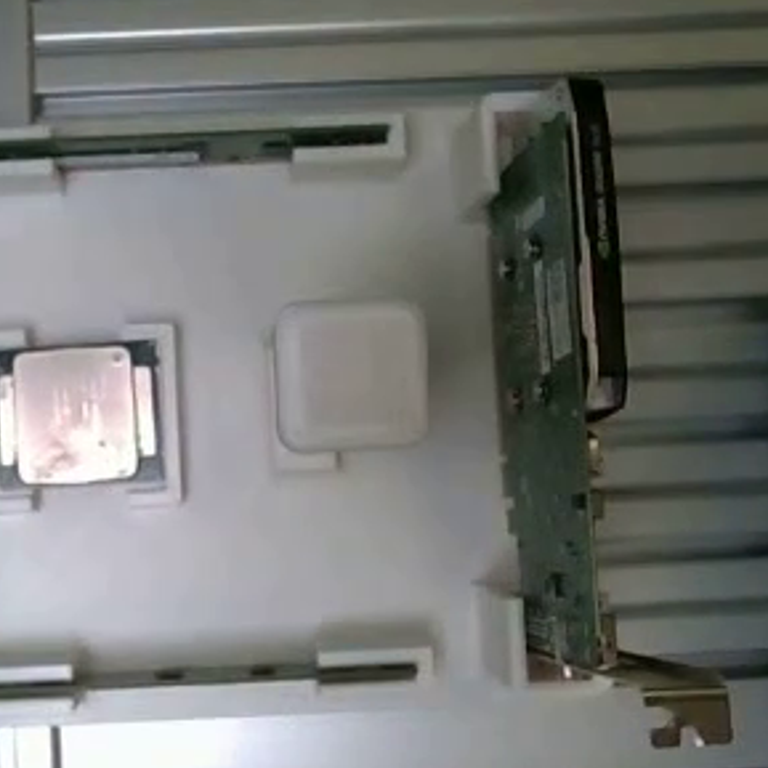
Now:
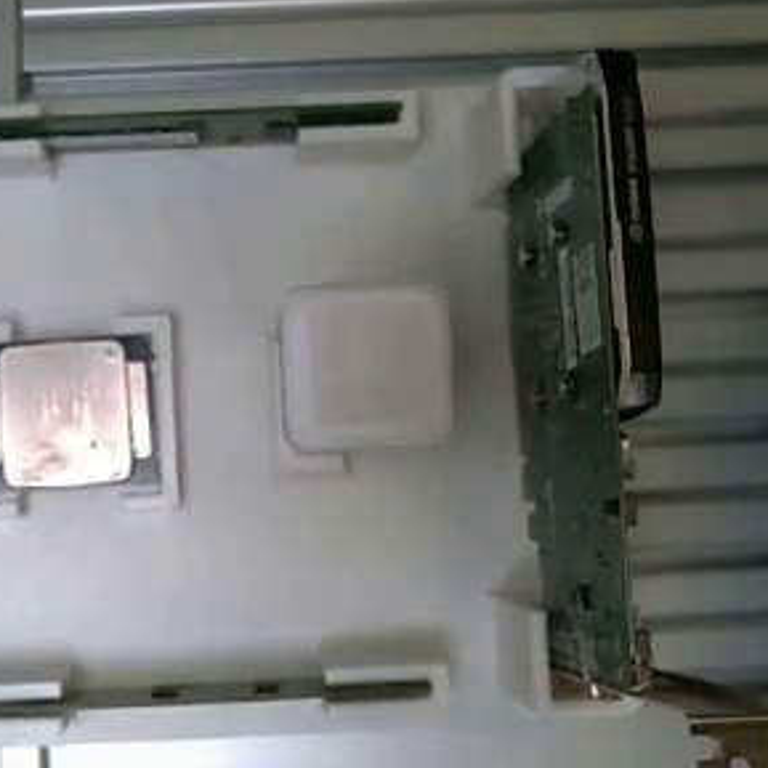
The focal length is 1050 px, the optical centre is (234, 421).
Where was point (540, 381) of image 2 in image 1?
[518, 385]
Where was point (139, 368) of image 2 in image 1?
[144, 372]
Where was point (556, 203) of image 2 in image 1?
[532, 220]
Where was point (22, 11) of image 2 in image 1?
[35, 37]
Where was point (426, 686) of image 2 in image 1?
[412, 669]
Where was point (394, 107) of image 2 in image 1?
[382, 129]
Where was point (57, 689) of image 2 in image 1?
[67, 672]
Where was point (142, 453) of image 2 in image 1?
[147, 451]
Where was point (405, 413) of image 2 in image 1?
[385, 416]
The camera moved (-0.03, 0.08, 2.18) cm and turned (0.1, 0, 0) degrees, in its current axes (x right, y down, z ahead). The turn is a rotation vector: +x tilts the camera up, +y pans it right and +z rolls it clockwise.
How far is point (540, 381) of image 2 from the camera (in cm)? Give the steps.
In image 1: (518, 385)
Lens distortion: small
Without the rotation = (518, 385) rotated by (-0.1, 0, 0) degrees = (518, 387)
Disparity in x = 518 − 540 = -22 px
Pixels from centre = 518 − 234 = 284 px
Depth = (focal length × move right − pixels from centre × move ahead) / disparity = (1050 × (-0.03) − 284 × 2.18) / (-22) = (-31.5 − 619.12) / (-22) = -650.62 / (-22) = 29.6 cm
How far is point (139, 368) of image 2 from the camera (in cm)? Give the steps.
In image 1: (144, 372)
Lens distortion: small
Without the rotation = (144, 372) rotated by (-0.1, 0, 0) degrees = (144, 374)
Disparity in y = 374 − 368 = 6 px, too small to triangulate
Estimated depth ≈ 30.9 cm
